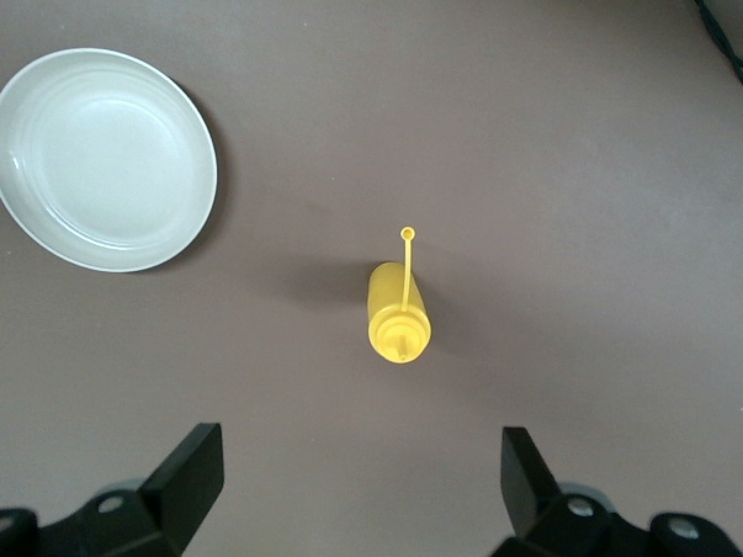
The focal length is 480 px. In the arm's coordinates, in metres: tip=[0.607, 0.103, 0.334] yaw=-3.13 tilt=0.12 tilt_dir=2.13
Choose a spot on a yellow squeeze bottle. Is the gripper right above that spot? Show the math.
Yellow squeeze bottle: pixel (396, 307)
Where the gripper would land: (362, 251)
Gap right in the image ~ 0.025 m
Gap up in the image ~ -0.019 m
Image right, in the arm's axes = (cos(yaw), sin(yaw)) = (cos(-3.13), sin(-3.13)) = (-1.000, -0.012)
Image up, in the arm's axes = (-sin(yaw), cos(yaw)) = (0.012, -1.000)
Move = gap right * image right + gap up * image up = 0.025 * (-1.000, -0.012) + (-0.019) * (0.012, -1.000) = (-0.025, 0.019) m
Target = tip + move = (0.607, 0.103) + (-0.025, 0.019) = (0.582, 0.122) m
Distance to move = sqrt((-0.025)**2 + 0.019**2) = 0.031 m
Lined up (within 0.02 m)? 0.031 >= 0.02, so no
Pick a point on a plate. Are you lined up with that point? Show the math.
Plate: pixel (107, 157)
Where the gripper would land: (362, 251)
Gap right in the image ~ -0.238 m
Gap up in the image ~ 0.098 m
Image right, in the arm's axes = (cos(yaw), sin(yaw)) = (cos(-3.13), sin(-3.13)) = (-1.000, -0.012)
Image up, in the arm's axes = (-sin(yaw), cos(yaw)) = (0.012, -1.000)
Move = gap right * image right + gap up * image up = -0.238 * (-1.000, -0.012) + 0.098 * (0.012, -1.000) = (0.239, -0.095) m
Target = tip + move = (0.607, 0.103) + (0.239, -0.095) = (0.846, 0.008) m
Distance to move = sqrt(0.239**2 + (-0.095)**2) = 0.257 m
Lined up (within 0.02 m)? 0.257 >= 0.02, so no
